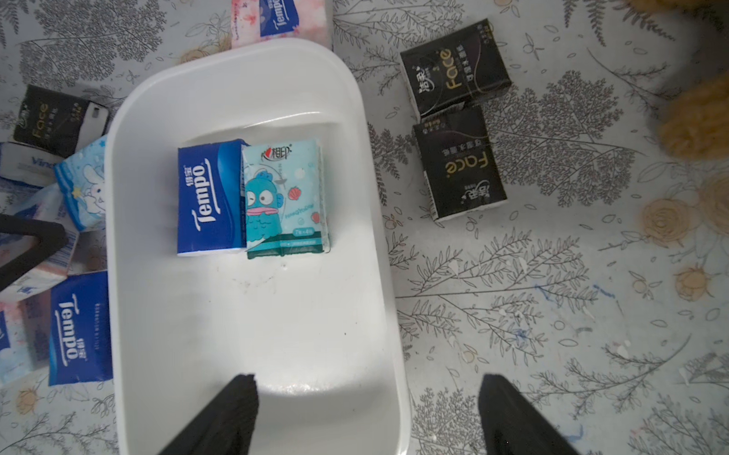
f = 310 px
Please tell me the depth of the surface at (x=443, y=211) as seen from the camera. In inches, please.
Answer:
7.8
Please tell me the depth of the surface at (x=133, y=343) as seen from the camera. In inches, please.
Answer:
7.3
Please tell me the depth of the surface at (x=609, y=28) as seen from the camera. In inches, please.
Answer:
8.2
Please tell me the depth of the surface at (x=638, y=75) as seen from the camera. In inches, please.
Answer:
8.1
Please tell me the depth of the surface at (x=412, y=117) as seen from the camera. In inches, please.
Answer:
8.9
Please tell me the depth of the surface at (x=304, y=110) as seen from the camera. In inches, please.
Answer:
9.4
